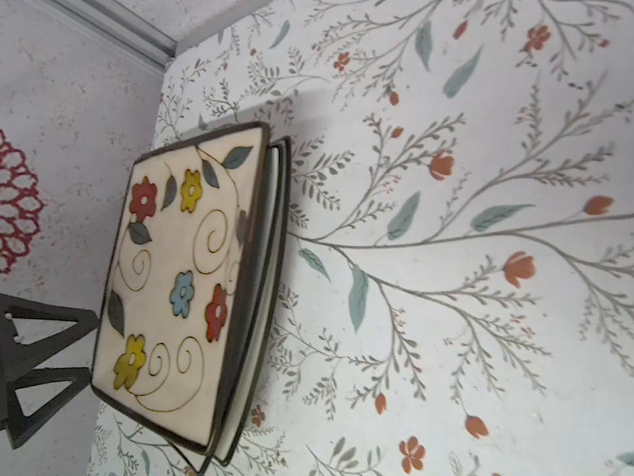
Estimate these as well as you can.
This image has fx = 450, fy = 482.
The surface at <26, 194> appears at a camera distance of 51.4 cm.
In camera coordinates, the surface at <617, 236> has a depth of 18.5 cm.
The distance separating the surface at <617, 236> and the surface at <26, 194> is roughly 55.5 cm.
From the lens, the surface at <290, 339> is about 30.8 cm away.
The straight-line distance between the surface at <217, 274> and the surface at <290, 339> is 7.0 cm.
